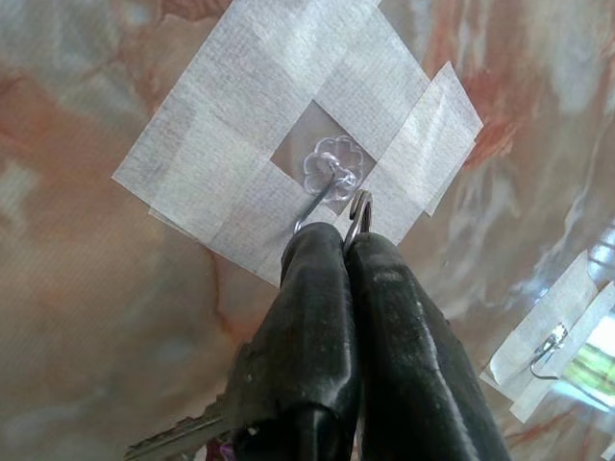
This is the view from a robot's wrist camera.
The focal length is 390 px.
closer one? point (529, 255) / point (130, 279) Point (130, 279).
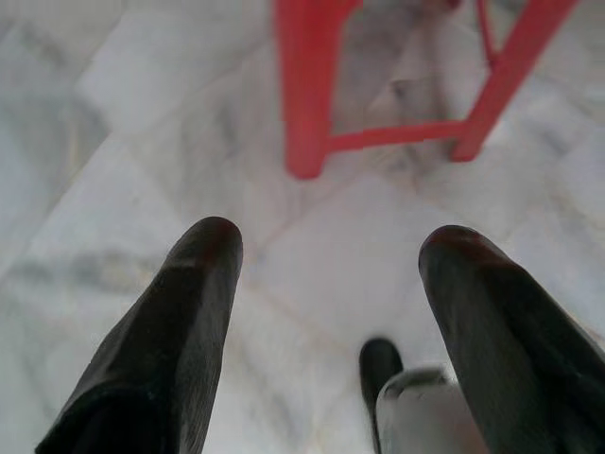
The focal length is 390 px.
closer one? point (212, 141) / point (155, 283) Point (155, 283).
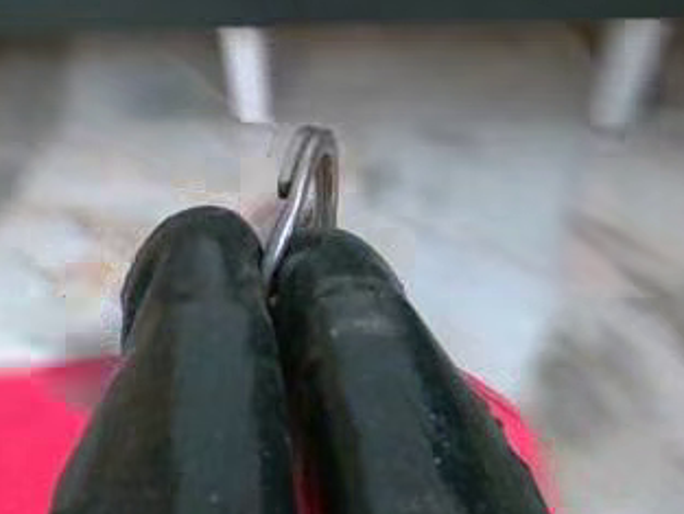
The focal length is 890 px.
closer one? point (582, 368) / point (267, 386) Point (267, 386).
